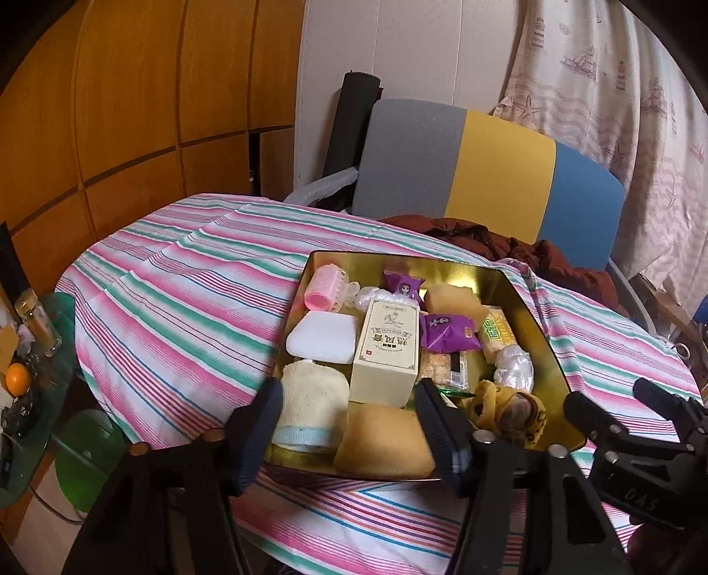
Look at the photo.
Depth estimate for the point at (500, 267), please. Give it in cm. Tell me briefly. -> Looking through the camera, the point at (500, 267) is about 47.4 centimetres away.
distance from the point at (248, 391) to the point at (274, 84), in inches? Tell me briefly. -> The straight-line distance between the point at (248, 391) and the point at (274, 84) is 53.9 inches.
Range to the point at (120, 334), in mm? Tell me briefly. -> The estimated depth of the point at (120, 334) from the camera is 269 millimetres.
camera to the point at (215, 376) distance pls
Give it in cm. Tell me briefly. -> From the viewpoint of this photo, the point at (215, 376) is 24.7 centimetres away.
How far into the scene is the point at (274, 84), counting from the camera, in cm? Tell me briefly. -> The depth of the point at (274, 84) is 93.4 centimetres.
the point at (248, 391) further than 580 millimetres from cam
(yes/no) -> no
